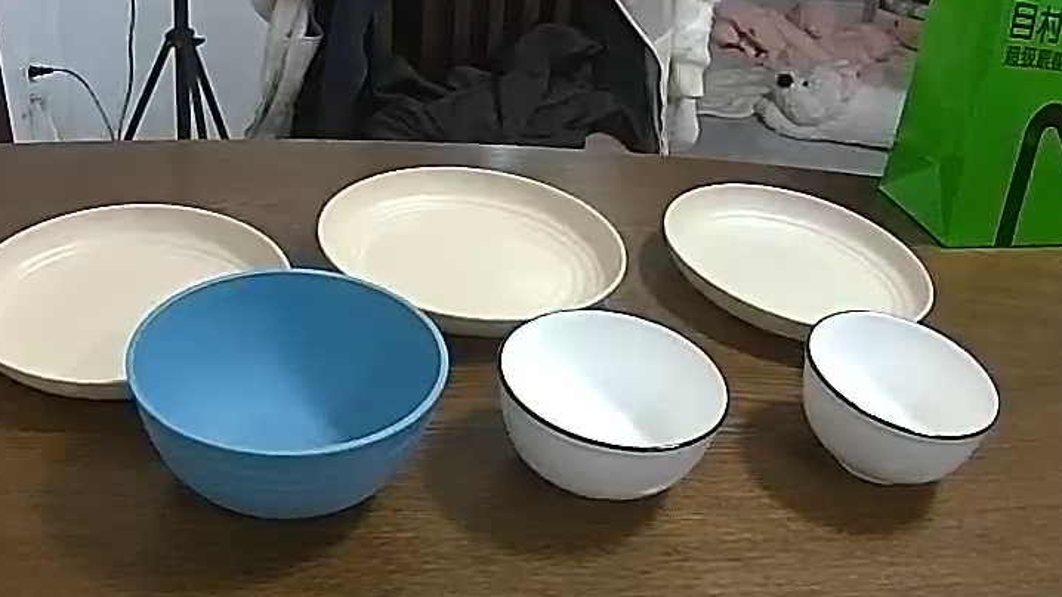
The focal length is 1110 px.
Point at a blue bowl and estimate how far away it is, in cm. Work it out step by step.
Position in the image: (289, 387)
Edge pixels: (130, 394), (441, 394)
Size in pixels = 441 - 130 = 311 px
Actual size ≈ 14.8 cm
Depth = focal length · actual size / size in pixels = 1110 · 14.8 / 311 = 52.8 cm
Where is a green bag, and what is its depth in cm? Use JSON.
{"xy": [1018, 74], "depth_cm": 73.2}
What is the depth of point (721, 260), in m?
0.746
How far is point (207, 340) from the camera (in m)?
0.565
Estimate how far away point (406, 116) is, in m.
1.475
